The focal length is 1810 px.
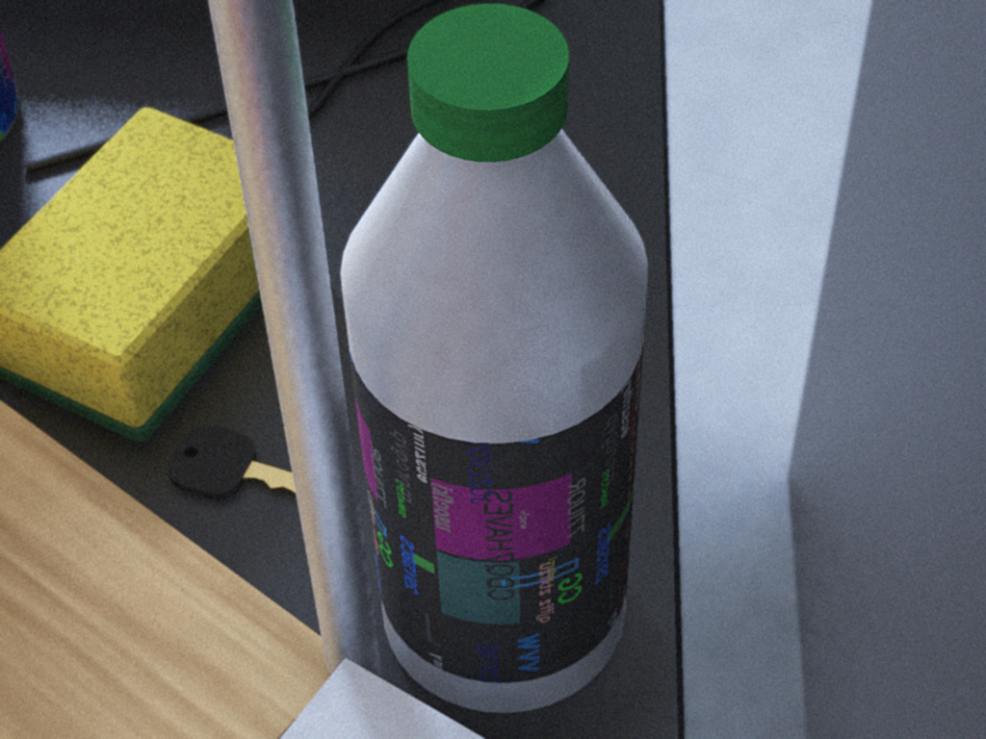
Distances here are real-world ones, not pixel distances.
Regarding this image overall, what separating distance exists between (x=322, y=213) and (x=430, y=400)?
8.68 inches

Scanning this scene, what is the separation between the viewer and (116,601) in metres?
0.466

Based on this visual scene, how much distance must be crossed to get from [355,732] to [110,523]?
0.117m

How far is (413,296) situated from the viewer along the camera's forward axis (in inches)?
14.06

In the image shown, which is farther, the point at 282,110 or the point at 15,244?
the point at 15,244

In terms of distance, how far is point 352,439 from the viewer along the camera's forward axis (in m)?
0.518

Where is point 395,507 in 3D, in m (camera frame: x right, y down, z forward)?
(-0.022, 0.031, 0.409)

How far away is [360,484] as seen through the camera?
20.00 inches

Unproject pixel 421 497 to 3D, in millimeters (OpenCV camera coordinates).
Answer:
(-16, 28, 397)

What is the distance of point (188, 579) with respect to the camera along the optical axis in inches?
18.51

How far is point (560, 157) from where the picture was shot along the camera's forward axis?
1.148 ft

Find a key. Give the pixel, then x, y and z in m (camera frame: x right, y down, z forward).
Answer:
[221,465], at (-0.076, 0.027, 0.509)

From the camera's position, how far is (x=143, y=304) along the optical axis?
19.81 inches

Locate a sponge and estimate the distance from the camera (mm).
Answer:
(130, 277), 510 mm

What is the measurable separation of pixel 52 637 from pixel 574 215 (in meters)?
0.193

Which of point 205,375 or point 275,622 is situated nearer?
point 275,622

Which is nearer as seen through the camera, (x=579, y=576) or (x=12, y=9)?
(x=579, y=576)

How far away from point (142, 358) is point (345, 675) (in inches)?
5.19

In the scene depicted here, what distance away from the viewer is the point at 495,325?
0.354m
